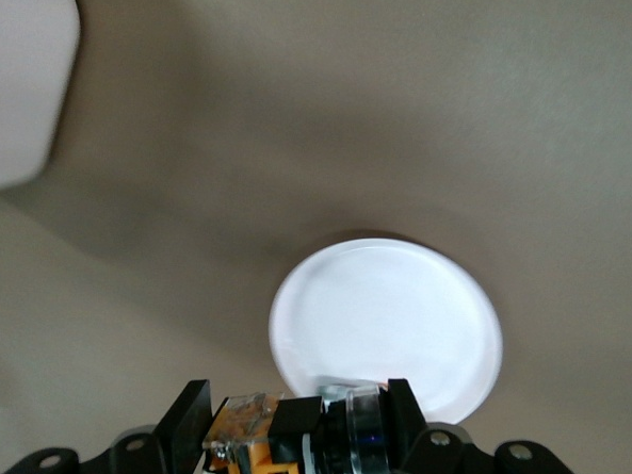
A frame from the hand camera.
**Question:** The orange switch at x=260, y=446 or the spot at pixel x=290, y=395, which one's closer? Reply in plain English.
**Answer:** The orange switch at x=260, y=446 is nearer.

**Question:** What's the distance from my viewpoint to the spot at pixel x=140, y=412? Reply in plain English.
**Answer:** Maybe 45.8 centimetres.

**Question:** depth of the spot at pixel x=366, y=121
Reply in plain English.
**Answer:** 30.2 centimetres.

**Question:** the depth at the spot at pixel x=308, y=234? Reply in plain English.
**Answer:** Estimated at 34.0 centimetres.

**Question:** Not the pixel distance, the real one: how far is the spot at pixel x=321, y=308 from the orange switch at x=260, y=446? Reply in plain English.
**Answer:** Estimated: 22.6 centimetres.

